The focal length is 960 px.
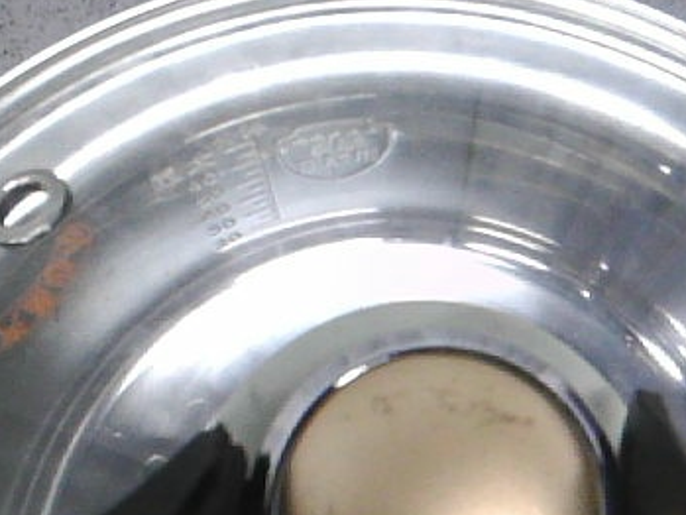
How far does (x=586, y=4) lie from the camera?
0.19m

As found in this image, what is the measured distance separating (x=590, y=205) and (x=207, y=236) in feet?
0.26

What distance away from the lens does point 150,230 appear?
19.6cm

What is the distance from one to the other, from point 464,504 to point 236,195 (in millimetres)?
105

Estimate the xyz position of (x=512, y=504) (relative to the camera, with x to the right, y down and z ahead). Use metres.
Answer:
(0.019, 0.028, 0.107)

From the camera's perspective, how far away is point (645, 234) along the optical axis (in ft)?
0.64

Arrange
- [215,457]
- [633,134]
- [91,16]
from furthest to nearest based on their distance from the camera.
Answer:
[91,16] → [633,134] → [215,457]

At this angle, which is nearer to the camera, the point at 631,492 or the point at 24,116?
the point at 631,492

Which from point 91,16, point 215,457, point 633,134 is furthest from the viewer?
point 91,16

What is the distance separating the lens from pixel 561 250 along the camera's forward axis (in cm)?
19.9

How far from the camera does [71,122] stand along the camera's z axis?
19.1cm

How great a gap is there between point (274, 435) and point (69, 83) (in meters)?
0.10

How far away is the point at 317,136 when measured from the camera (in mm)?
196

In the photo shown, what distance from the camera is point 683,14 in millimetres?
368

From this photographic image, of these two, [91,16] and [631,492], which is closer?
[631,492]

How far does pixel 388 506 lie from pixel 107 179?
0.348 ft

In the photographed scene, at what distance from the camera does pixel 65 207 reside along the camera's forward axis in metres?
0.19

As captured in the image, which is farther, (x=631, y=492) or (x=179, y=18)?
(x=179, y=18)

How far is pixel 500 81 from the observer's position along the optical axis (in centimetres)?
19.2

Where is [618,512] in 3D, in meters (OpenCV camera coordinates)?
(0.032, 0.030, 0.109)

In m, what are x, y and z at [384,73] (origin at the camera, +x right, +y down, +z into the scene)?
(0.008, -0.036, 0.193)

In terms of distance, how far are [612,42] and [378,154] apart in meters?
0.05

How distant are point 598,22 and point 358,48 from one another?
0.05 meters
